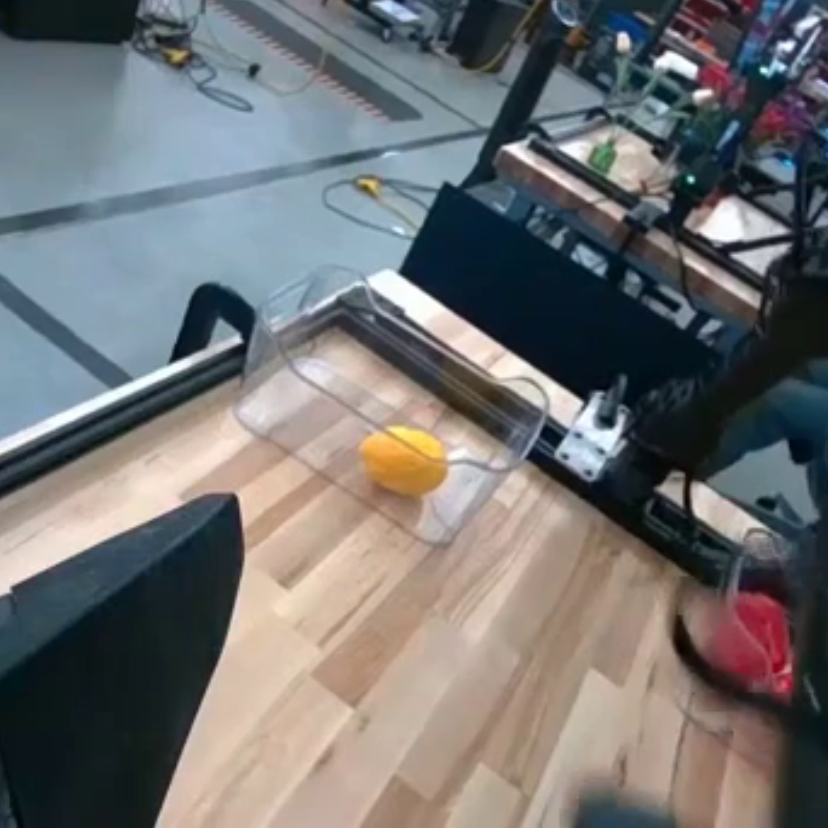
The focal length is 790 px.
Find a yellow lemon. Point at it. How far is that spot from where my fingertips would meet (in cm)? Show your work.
Where the fingertips would meet: pixel (540, 535), depth ≈ 11.0 cm
Yellow lemon: pixel (410, 478), depth ≈ 69.6 cm
Forward = object depth − fingertip depth = 69.6 − 11.0 = 58.6 cm
Right of the fingertips ≈ -6.0 cm
Down from the fingertips ≈ 5.1 cm
Total distance = √(forward² + right² + down²) = √(58.6² + (-6.0)² + 5.1²) = 59.1 cm
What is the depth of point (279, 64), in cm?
433.2
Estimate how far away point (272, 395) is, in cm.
73.6
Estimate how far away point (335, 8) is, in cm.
560.8
